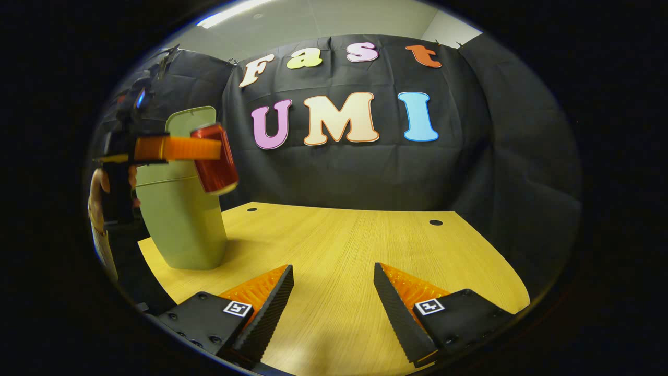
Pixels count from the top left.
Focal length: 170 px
(1) Determine whether the spot at pixel [448, 272] or the spot at pixel [215, 293] is closer to the camera.
Solution: spot at pixel [215, 293]
(2) Taking 100 centimetres as the threshold, is the spot at pixel [420, 171] beyond it from the camera? Return a boolean.
Solution: false
(3) Guess how far the spot at pixel [252, 163] is from the lens. Use centimetres. Number only.
Solution: 91.2
